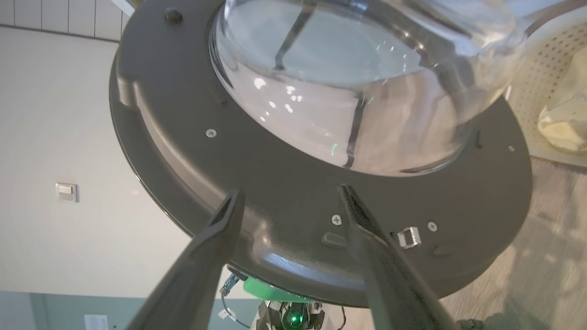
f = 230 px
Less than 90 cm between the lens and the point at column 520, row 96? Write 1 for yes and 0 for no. 1
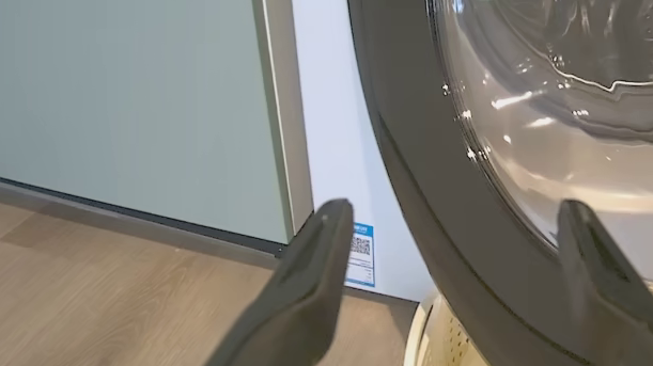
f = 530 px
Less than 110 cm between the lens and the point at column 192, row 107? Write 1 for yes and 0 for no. 1
